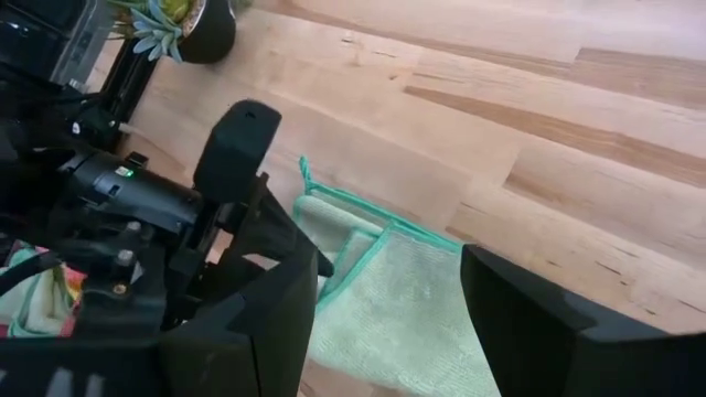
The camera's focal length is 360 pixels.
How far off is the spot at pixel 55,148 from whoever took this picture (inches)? Approximately 8 inches
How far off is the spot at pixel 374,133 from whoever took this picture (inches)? Approximately 13 inches
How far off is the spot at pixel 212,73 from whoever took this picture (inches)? Approximately 18 inches
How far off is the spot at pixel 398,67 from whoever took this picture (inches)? Approximately 13 inches
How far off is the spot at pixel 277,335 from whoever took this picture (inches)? Approximately 3 inches
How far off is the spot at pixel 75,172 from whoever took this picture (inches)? Approximately 8 inches
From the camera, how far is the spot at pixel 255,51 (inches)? Approximately 17 inches
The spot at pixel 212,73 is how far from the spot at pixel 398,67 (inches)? Approximately 10 inches
